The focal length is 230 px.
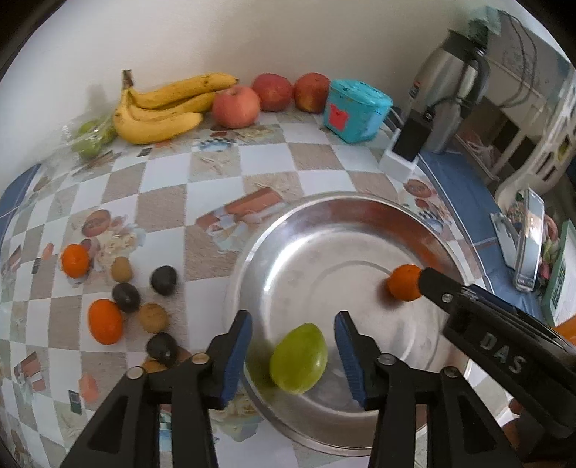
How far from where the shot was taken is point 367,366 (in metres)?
0.07

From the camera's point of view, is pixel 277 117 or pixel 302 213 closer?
pixel 302 213

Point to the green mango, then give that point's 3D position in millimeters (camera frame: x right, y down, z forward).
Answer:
(299, 363), at (7, 78, 121)

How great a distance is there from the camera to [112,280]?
178 mm

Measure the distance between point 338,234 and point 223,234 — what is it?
4.49 inches

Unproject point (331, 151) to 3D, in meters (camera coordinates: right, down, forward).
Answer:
(0.061, -0.119, 0.307)

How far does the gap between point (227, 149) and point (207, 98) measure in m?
0.13

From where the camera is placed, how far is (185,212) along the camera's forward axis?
22.8cm

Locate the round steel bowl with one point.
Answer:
[324, 217]

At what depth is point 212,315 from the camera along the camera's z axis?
17.5cm

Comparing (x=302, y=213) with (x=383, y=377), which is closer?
(x=383, y=377)

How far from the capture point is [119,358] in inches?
5.49

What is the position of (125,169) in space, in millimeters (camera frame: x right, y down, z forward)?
(-234, -100, 258)

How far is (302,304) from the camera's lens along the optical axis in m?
0.19

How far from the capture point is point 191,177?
0.837ft

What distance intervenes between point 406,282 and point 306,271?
3.67 inches

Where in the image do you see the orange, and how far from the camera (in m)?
(403,282), 0.182 m

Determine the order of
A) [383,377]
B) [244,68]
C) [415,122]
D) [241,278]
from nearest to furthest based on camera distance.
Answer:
[383,377], [241,278], [415,122], [244,68]

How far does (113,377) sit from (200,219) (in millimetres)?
184

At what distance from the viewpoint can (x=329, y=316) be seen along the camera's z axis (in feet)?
0.61
